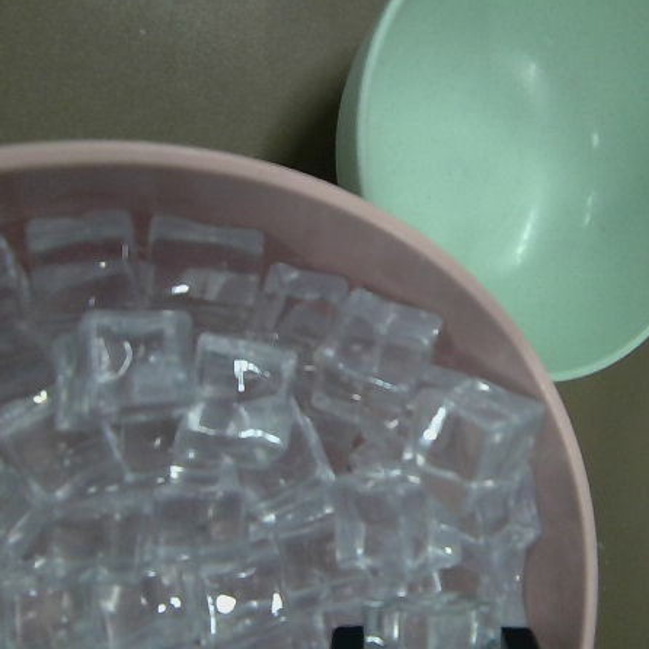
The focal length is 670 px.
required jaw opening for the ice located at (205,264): 2.3 centimetres
